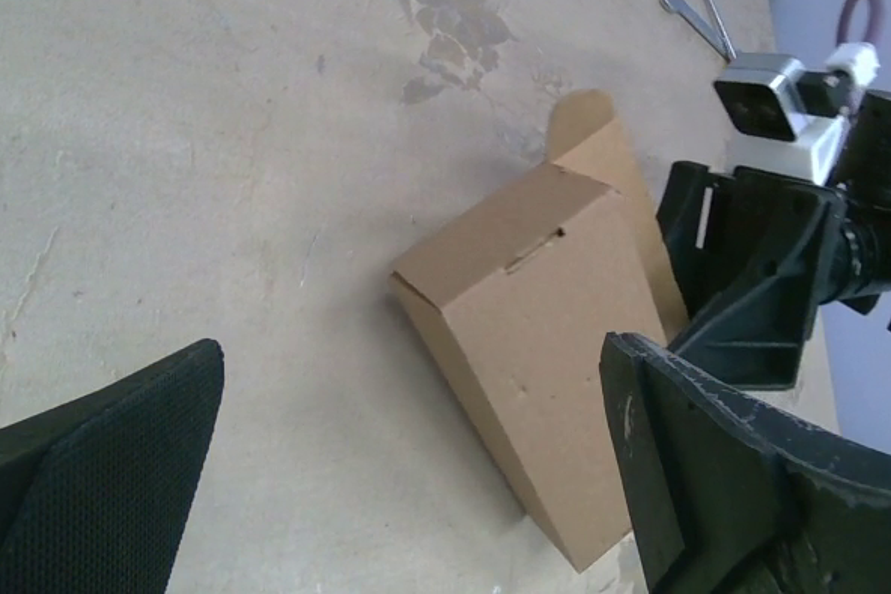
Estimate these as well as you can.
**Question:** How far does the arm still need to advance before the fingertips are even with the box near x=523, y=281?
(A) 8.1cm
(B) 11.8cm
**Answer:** A

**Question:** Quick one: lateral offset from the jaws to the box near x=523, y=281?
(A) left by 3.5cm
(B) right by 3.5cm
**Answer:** B

